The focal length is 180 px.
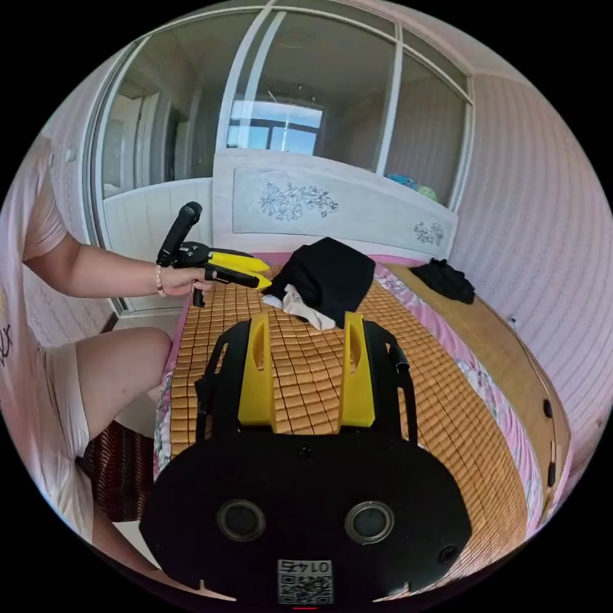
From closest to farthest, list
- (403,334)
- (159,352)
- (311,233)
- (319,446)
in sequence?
(319,446), (159,352), (403,334), (311,233)

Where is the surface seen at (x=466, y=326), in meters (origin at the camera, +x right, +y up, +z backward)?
(0.832, -0.065, -0.722)

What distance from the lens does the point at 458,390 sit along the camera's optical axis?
0.435m

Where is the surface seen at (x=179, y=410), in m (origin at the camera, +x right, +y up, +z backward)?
(-0.281, -0.210, -0.296)

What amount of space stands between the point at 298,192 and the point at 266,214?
0.202 meters

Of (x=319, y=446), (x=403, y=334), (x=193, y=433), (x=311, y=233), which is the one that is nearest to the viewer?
(x=319, y=446)

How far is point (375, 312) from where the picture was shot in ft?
2.251

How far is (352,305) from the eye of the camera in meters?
0.594

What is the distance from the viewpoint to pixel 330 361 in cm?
47.5

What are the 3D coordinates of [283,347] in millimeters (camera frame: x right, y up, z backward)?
(-68, -91, -489)

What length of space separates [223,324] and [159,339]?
0.673ft

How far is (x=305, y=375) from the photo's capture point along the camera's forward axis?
43.0 cm

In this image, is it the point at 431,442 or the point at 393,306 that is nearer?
the point at 431,442

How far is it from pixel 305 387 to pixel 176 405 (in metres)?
0.305

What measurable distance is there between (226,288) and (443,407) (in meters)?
0.848

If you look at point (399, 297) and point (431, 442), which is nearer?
point (431, 442)

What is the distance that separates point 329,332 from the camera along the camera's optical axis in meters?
0.560

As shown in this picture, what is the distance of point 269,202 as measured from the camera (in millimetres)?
799

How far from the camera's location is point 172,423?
0.269 metres

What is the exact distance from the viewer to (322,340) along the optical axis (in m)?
0.532

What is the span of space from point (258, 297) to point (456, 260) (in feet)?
5.364

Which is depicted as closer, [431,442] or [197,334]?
[431,442]

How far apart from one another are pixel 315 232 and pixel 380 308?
56.0 centimetres
